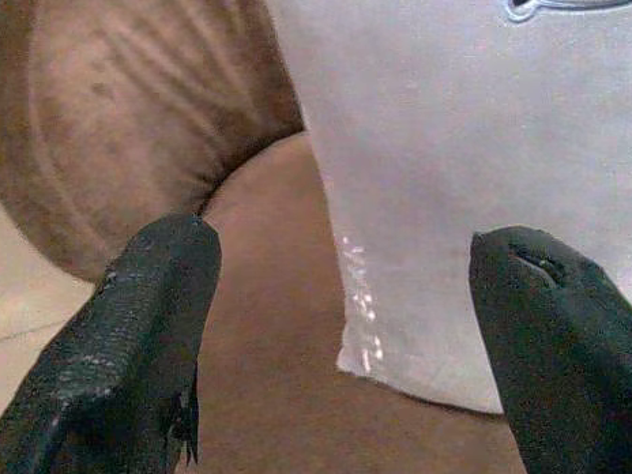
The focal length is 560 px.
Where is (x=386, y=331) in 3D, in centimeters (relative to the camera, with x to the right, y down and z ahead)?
(5.3, 7.0, 42.3)

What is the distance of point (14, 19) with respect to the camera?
0.538 m

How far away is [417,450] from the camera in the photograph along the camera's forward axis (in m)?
0.456

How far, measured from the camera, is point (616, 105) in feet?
0.819

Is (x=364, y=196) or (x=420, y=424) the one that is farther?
(x=420, y=424)

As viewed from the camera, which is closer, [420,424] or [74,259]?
[420,424]

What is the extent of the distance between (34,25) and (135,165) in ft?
0.559

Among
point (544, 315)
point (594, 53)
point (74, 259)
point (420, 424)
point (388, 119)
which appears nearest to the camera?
point (544, 315)

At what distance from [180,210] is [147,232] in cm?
57.4

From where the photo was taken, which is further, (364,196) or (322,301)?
(322,301)

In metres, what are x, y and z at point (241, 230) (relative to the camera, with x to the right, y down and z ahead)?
(-0.085, -0.008, 0.641)

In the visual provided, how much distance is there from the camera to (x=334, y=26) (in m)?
0.274

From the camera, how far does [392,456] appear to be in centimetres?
45.9

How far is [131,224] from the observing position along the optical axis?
0.595 meters

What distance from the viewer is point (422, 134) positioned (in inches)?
11.34

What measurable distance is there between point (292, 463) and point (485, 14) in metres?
0.384

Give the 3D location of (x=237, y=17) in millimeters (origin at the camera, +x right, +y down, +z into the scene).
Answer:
(-92, -259, 637)

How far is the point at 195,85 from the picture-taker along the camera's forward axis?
640mm

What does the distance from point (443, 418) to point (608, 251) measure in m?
0.232

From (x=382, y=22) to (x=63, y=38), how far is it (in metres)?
0.412

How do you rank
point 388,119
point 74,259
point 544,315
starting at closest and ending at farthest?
point 544,315, point 388,119, point 74,259

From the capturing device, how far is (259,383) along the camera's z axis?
1.679 ft

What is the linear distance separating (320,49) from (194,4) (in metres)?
0.392
